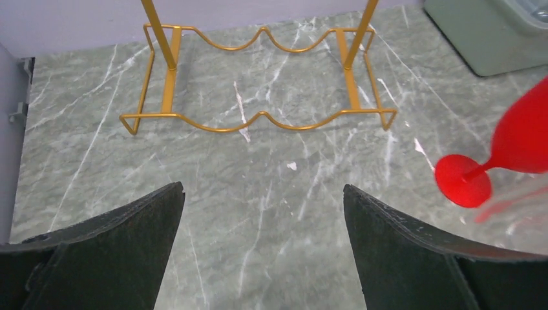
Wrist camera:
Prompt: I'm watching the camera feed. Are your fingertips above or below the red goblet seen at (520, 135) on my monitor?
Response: below

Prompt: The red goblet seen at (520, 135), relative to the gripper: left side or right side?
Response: right

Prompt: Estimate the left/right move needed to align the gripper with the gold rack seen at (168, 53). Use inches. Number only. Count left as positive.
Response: +4.9

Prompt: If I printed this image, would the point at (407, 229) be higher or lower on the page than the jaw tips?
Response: lower

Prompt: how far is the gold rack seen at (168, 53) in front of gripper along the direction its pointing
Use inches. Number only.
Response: 9.0

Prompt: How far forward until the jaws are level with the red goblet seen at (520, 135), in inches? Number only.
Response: 3.6

